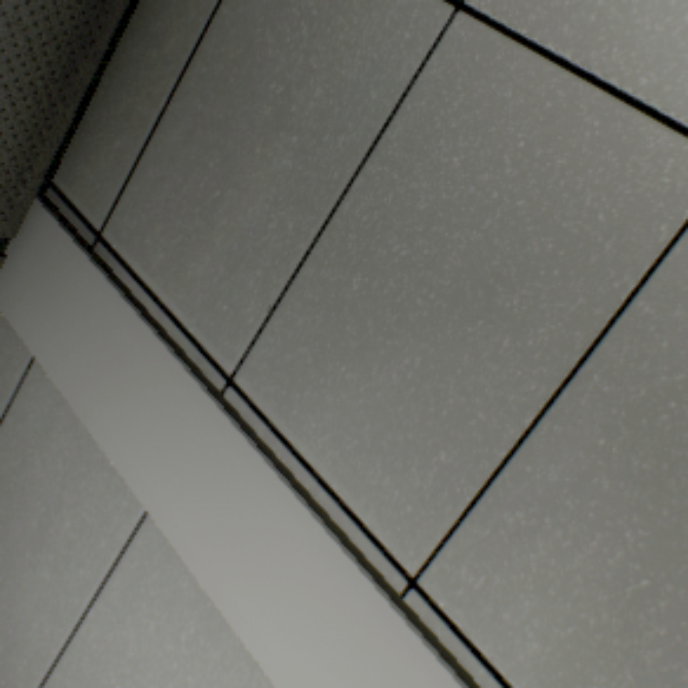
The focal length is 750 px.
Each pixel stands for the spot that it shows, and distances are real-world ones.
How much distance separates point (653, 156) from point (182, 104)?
934 millimetres

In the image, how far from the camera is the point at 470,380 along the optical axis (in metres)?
1.23

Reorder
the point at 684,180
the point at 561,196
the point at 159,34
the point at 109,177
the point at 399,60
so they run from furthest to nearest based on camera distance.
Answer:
the point at 109,177 > the point at 159,34 > the point at 399,60 > the point at 561,196 > the point at 684,180

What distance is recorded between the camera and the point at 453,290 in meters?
1.23

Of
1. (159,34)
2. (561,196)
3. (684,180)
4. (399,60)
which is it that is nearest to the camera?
(684,180)

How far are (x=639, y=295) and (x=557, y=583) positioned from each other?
44 cm

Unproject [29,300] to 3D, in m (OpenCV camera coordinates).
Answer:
(-0.74, -0.11, 1.76)

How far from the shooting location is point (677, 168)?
3.41 ft

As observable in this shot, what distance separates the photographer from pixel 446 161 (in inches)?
47.9

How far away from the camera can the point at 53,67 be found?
151 centimetres

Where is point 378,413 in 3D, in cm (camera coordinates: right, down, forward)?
(6, 11, 133)

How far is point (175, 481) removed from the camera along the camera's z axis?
5.07 feet

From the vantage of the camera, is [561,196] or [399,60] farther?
[399,60]

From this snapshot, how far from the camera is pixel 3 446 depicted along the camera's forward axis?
189cm

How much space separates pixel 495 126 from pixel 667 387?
1.50 ft

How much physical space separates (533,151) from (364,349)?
0.44 metres

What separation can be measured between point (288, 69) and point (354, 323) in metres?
0.50

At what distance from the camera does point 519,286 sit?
1.18m

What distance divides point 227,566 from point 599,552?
2.22ft

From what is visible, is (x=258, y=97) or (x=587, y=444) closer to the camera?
(x=587, y=444)

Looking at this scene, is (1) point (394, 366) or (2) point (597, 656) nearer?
(2) point (597, 656)

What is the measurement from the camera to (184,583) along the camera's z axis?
1596 mm

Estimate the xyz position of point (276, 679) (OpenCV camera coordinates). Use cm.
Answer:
(-12, 57, 145)
